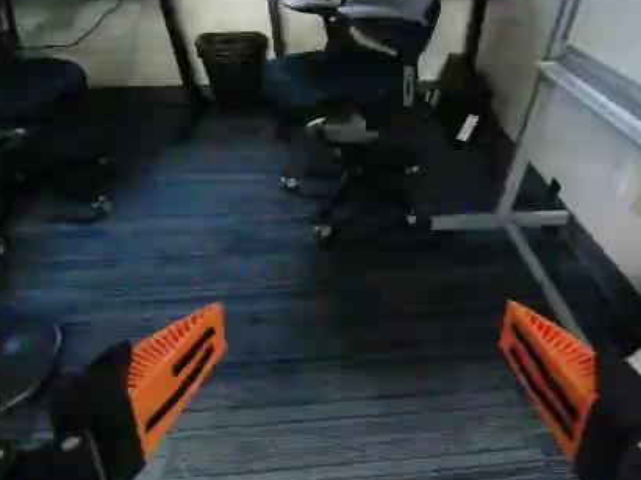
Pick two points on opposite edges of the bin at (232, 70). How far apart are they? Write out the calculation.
Real size ≈ 42.6 cm
Edge pixels: (232, 32), (232, 111)
Size in the image = 111 - 32 = 79 px
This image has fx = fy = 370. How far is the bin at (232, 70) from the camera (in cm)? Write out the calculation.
Depth = focal length × real size / size in the image = 370 × 42.6 / 79 = 199.5 cm
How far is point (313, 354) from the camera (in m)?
1.075
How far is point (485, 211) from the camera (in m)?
1.572
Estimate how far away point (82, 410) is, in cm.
11.2
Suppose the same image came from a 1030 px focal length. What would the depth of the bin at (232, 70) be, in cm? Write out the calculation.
Depth = focal length × real size / size in the image = 1030 × 42.6 / 79 = 555.4 cm
